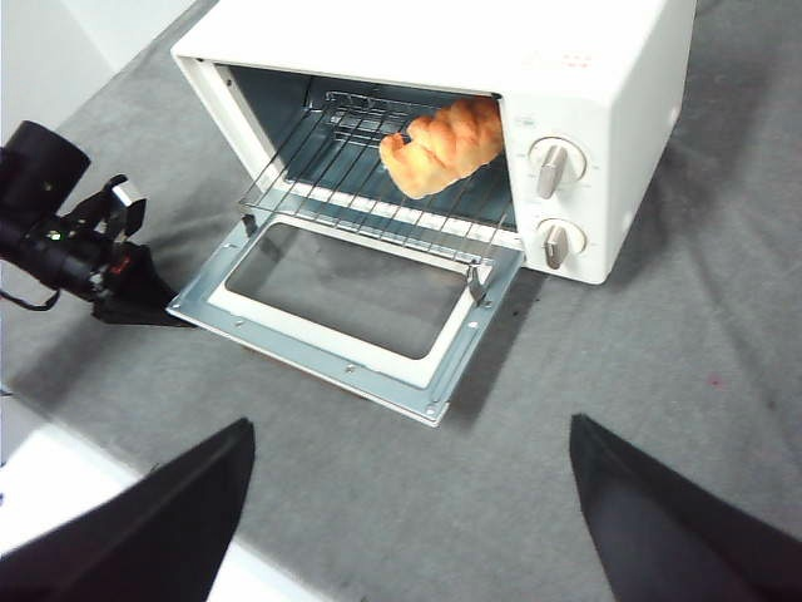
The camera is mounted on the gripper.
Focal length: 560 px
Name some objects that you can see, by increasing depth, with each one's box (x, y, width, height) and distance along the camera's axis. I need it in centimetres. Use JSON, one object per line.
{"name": "croissant", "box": [378, 97, 126, 102], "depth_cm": 44.6}
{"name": "white toaster oven", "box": [169, 0, 526, 425], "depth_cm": 56.4}

